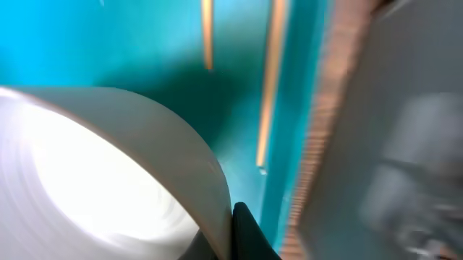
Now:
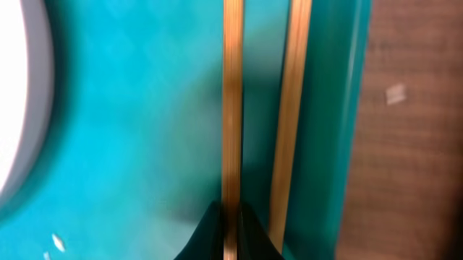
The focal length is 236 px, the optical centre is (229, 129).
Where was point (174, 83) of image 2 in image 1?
out of view
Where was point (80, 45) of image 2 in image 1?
out of view
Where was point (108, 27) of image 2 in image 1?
out of view
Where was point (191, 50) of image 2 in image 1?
out of view
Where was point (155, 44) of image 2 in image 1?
out of view
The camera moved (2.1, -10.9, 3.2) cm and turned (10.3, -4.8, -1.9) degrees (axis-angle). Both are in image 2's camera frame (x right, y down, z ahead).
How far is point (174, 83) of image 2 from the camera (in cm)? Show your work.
In image 1: out of view, so can't triangulate
Depth by eye ≈ 9.4 cm
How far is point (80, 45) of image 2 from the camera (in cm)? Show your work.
In image 1: out of view, so can't triangulate
Depth by eye ≈ 9.6 cm
